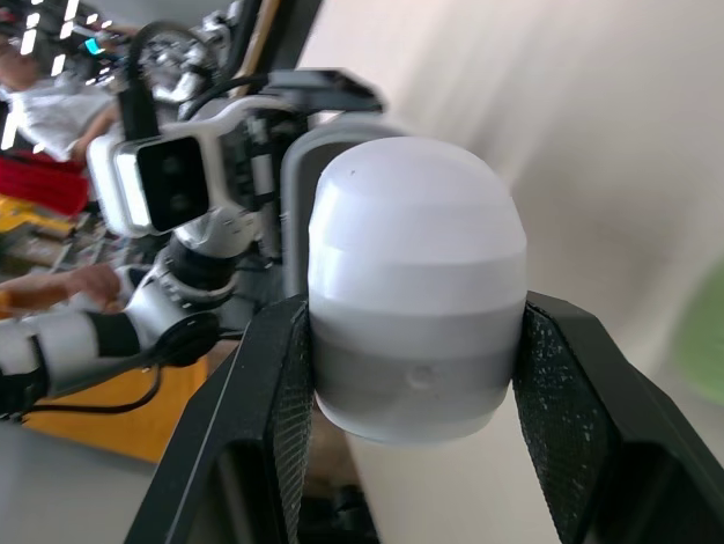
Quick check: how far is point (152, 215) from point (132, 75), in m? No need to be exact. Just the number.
0.06
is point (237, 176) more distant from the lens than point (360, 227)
yes
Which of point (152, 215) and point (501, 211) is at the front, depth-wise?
point (501, 211)
